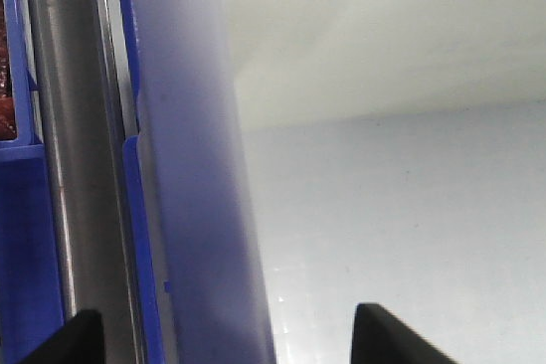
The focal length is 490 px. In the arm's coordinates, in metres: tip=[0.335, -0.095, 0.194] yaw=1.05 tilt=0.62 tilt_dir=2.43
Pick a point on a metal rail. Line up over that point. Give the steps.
Metal rail: pixel (74, 199)
Where the gripper would land: (232, 340)
Error right in the picture ≈ -0.065 m
Error up in the picture ≈ 0.072 m
Picture right, in the arm's axes = (cos(yaw), sin(yaw)) = (cos(1.05), sin(1.05)) = (0.498, 0.867)
Picture up, in the arm's axes = (-sin(yaw), cos(yaw)) = (-0.867, 0.498)
Move = error right * picture right + error up * picture up = -0.065 * (0.498, 0.867) + 0.072 * (-0.867, 0.498) = (-0.095, -0.020) m
Target = tip + move = (0.335, -0.095) + (-0.095, -0.020) = (0.240, -0.115) m
Length of the move = sqrt((-0.095)^2 + (-0.020)^2) = 0.097 m
Lined up to begin with (within 0.02 m)? 0.097 >= 0.02, so no
